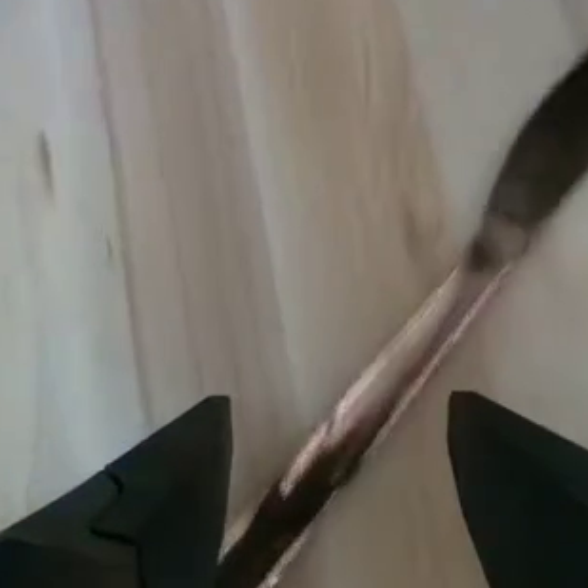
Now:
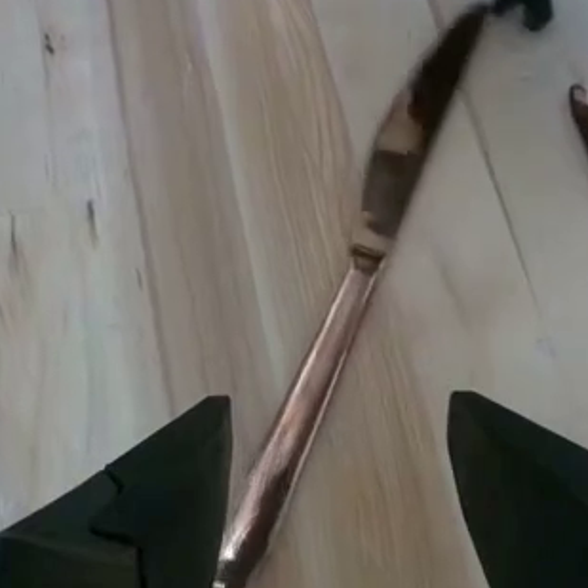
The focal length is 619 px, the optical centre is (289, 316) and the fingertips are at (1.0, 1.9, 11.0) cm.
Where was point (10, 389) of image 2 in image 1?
out of view
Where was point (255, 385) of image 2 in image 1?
[268, 396]
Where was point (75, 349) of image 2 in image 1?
[18, 343]
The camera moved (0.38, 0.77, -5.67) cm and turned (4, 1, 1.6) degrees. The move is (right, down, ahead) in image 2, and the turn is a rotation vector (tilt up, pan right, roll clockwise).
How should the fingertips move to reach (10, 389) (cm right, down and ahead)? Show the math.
Match in image 1: out of view, so can't triangulate
Depth by eye ≈ 19.1 cm
Right of the camera = (x - centre x) · depth / focal length = (10 - 289) · 19.1 / 619 = -8.6 cm
Down from the camera = (y - centre y) · depth / focal length = (389 - 316) · 19.1 / 619 = 2.3 cm
From the fingertips = (right, down, depth) - fingertips = (-8.6, 2.3, 19.1) - (1.0, 1.9, 11.0) = (-9.6, 0.4, 8.1) cm
Would the fingertips close on that exact spot? no
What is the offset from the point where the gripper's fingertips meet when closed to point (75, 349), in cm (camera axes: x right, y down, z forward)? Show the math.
Match in image 1: (18, 343)
Lens distortion: small
With the camera's turn undone = (18, 343) rotated by (-4, -1, -1.6) degrees = (5, 395)
Shift in x = 5 - 75 = -70 px
Pixels from centre = 5 - 289 = -284 px
Depth = (focal length · move right - pixels from centre · move ahead) / shift = (619 · 0.38 - (-284) · (-5.67)) / (-70) = (235.22 - 1610.28) / (-70) = -1375.06 / (-70) = 19.6 cm
Right of the camera = (x - centre x) · depth / focal length = (75 - 289) · 19.6 / 619 = -6.8 cm
Down from the camera = (y - centre y) · depth / focal length = (349 - 316) · 19.6 / 619 = 1.0 cm
From the fingertips = (right, down, depth) - fingertips = (-6.8, 1.0, 19.6) - (1.0, 1.9, 11.0) = (-7.8, -0.9, 8.6) cm
Would the fingertips close on that exact spot? no
